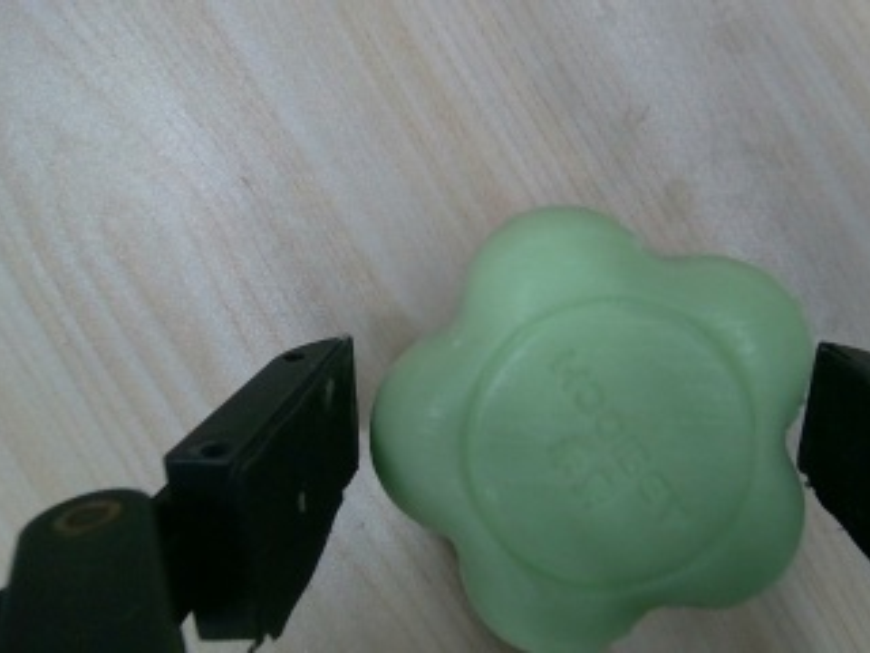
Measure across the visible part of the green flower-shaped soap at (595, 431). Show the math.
Real span ≈ 5.6 cm
Opposite edges: (374, 421), (784, 441)
Apparent span = sqrt((784 - 374)^2 + (441 - 421)^2) = 410 px
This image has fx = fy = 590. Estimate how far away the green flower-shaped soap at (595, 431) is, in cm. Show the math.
Distance from the camera = focal length * real span / apparent span = 590 * 5.6 / 410 = 8.1 cm
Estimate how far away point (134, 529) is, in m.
0.056
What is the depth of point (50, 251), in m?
0.108
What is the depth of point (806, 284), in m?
0.113
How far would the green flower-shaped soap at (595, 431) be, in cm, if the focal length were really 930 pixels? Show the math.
Distance from the camera = focal length * real span / apparent span = 930 * 5.6 / 410 = 12.7 cm
